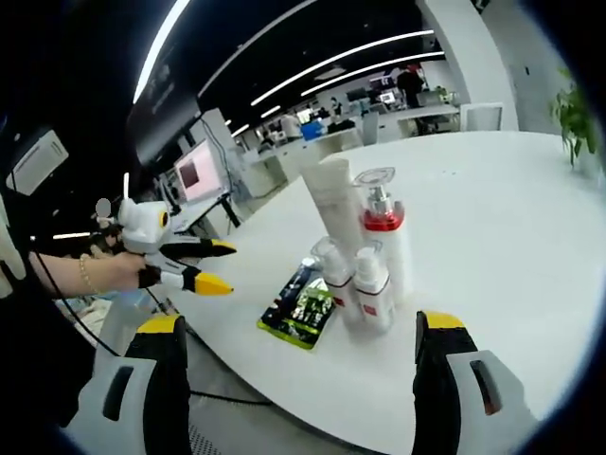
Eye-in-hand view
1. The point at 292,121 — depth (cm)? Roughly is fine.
Roughly 431 centimeters.
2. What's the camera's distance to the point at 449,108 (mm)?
Roughly 1744 millimeters.
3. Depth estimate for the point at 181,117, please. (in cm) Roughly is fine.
Roughly 56 centimeters.
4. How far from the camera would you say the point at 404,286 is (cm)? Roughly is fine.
Roughly 21 centimeters.
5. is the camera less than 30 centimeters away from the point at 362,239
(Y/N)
Y.
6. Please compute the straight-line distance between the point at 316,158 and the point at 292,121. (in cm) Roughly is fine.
Roughly 226 centimeters.
